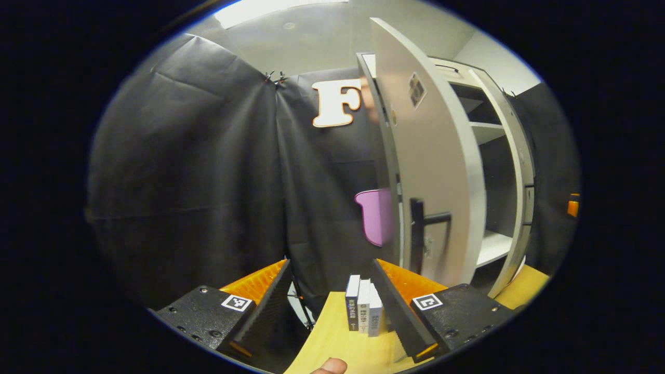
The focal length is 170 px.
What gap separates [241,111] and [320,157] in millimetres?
385

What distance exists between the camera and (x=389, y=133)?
322 mm

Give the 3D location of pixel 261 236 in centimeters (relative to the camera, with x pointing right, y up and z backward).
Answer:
(-23.9, -18.2, -51.1)

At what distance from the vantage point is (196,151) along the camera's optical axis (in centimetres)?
31.6

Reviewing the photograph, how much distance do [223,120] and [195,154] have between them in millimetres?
170

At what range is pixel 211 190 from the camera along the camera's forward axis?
361mm

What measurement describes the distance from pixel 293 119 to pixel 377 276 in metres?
0.767

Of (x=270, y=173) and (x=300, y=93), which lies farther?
(x=300, y=93)

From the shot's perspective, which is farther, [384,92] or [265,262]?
[265,262]

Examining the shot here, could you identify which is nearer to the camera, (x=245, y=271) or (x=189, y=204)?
(x=189, y=204)

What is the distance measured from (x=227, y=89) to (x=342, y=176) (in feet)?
1.961

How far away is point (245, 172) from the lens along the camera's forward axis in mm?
492

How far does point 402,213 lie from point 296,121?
639 millimetres

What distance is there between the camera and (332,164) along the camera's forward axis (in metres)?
0.668

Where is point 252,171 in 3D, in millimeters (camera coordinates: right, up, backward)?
(-272, 73, -524)

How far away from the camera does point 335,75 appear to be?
2.126ft

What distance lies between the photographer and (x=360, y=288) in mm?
462

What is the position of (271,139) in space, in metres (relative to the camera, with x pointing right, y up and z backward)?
(-0.255, 0.239, -0.643)

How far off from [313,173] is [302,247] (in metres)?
0.357

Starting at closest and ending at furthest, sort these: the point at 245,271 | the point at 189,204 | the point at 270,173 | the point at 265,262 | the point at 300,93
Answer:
the point at 189,204
the point at 245,271
the point at 265,262
the point at 270,173
the point at 300,93

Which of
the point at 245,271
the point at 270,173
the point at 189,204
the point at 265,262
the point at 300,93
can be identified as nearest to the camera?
the point at 189,204

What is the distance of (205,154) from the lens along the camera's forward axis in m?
0.348

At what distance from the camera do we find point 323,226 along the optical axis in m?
0.675
